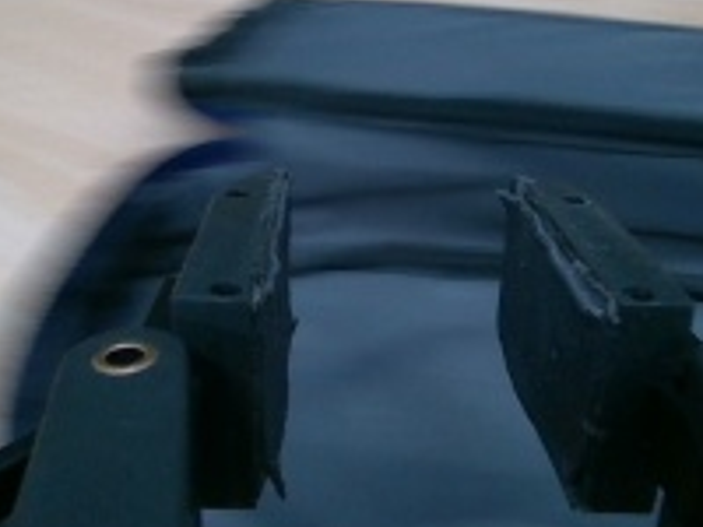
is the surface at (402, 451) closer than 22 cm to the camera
Yes.
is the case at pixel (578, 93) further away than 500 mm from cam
No.
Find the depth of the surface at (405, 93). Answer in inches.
9.1 in.
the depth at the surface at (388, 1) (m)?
0.268 m.
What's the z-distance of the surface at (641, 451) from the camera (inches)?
3.2 in.
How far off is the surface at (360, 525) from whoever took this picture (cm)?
17.0 cm.
